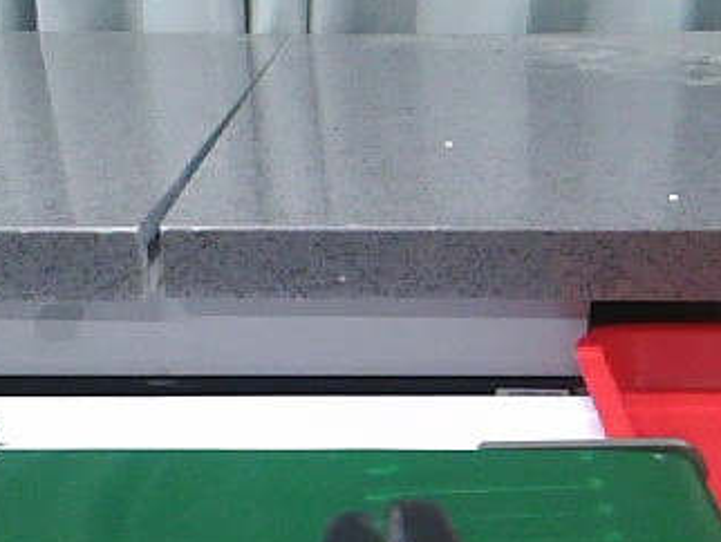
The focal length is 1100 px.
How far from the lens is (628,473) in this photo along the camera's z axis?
37.3cm

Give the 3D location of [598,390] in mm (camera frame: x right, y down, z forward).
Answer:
(113, 57, 519)

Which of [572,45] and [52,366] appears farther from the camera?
[572,45]

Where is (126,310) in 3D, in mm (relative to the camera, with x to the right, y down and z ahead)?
(-120, 20, 567)

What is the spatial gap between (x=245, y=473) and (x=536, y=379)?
0.805 ft

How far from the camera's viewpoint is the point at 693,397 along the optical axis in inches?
22.24

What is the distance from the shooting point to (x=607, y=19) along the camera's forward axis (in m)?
1.11

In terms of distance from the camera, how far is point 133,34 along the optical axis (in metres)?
1.10

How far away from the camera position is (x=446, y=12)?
1117 mm

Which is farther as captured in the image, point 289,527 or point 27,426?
point 27,426

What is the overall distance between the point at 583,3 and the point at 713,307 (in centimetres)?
63.3

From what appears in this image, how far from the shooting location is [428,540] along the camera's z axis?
0.10 meters

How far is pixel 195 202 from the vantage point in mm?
577

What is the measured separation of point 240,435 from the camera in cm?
53.9

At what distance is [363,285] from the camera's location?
1.794 feet

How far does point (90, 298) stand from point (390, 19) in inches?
25.94

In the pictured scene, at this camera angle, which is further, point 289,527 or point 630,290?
point 630,290

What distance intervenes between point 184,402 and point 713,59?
1.969 ft

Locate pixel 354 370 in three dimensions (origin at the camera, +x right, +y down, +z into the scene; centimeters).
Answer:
(-0.3, 5.3, 58.2)

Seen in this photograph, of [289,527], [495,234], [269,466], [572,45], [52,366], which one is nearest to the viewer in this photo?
[289,527]

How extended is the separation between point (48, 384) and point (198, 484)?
0.25m

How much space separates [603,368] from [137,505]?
0.26 m

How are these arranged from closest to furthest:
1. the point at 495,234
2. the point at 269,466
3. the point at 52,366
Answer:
the point at 269,466 → the point at 495,234 → the point at 52,366
